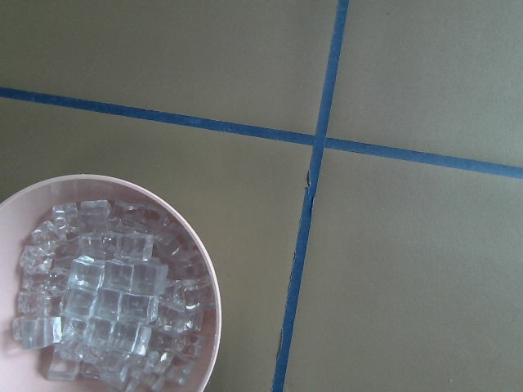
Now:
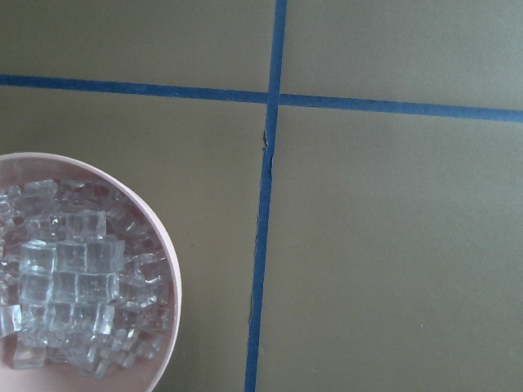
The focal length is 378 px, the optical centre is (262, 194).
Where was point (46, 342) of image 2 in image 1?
[81, 356]
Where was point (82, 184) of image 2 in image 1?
[135, 207]
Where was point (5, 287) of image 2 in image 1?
[49, 298]
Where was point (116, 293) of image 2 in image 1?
[154, 315]
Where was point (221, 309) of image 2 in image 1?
[250, 341]
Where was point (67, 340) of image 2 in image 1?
[102, 357]
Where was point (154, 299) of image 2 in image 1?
[190, 325]
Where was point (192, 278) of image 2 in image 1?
[225, 307]
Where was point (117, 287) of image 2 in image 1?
[156, 309]
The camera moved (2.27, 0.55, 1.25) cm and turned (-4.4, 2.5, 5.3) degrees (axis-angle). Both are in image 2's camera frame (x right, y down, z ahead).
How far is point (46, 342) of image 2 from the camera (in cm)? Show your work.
Same point in image 1: (81, 356)
Lens distortion: small
With the camera's turn undone = (81, 356) rotated by (4.4, -2.5, -5.3) degrees = (81, 342)
Disparity in x = 81 - 46 = 35 px
Pixels from centre = 81 - 262 = -181 px
Depth = (focal length × move right - pixels from centre × move ahead) / disparity = (378 × 2.27 - (-181) × 1.25) / 35 = (858.06 - (-226.25)) / 35 = 1084.31 / 35 = 31.0 cm
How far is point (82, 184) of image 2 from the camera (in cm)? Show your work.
Same point in image 1: (135, 207)
Lens distortion: small
With the camera's turn undone = (135, 207) rotated by (4.4, -2.5, -5.3) degrees = (117, 191)
Disparity in x = 117 - 82 = 35 px
Pixels from centre = 117 - 262 = -145 px
Depth = (focal length × move right - pixels from centre × move ahead) / disparity = (378 × 2.27 - (-145) × 1.25) / 35 = (858.06 - (-181.25)) / 35 = 1039.31 / 35 = 29.7 cm
